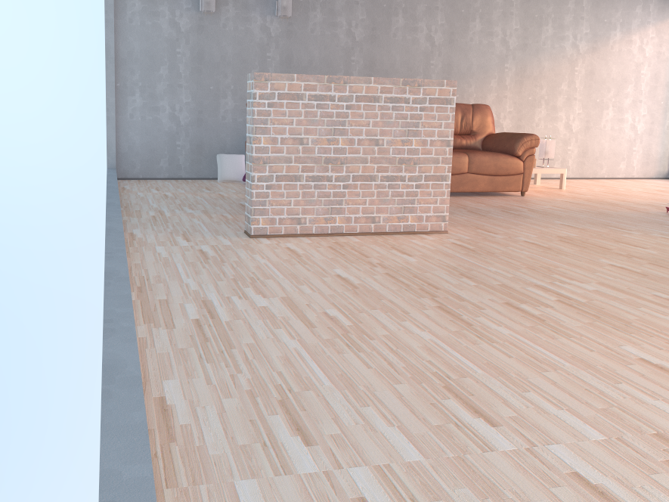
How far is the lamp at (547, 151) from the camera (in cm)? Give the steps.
Edges: (548, 136), (544, 167)
Physical span: about 36.8 cm
Span in pixels = sqrt((548 - 544)^2 + (167 - 136)^2) = 31 px
Focal length: about 670 px
Depth = focal length * physical span / span in pixels = 670 * 36.8 / 31 = 795.4 cm
